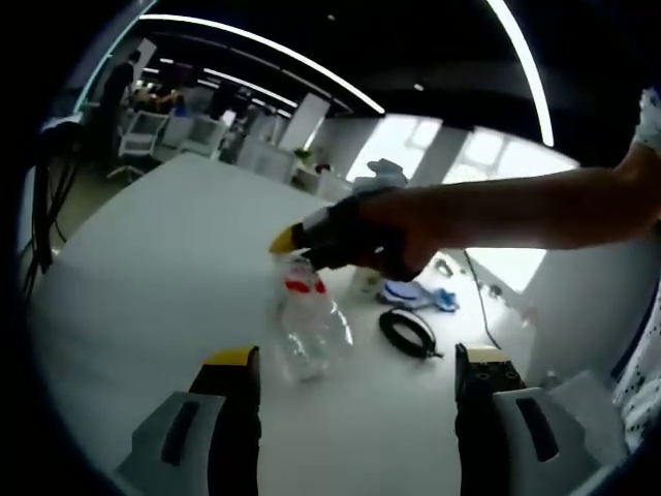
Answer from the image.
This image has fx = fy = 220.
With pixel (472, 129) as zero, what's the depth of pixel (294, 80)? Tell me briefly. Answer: It's 145 cm deeper.
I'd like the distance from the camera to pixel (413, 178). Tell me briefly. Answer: 331 cm, roughly.
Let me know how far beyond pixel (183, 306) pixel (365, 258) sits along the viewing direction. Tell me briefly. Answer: Roughly 9 cm.
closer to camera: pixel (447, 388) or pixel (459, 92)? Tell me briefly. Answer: Pixel (447, 388) is closer to the camera.
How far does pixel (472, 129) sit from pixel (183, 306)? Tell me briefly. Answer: Somewhere around 370 cm.
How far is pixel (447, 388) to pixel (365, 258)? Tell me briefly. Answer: I get 23 cm.
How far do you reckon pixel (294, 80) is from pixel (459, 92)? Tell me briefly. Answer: Close to 391 cm.
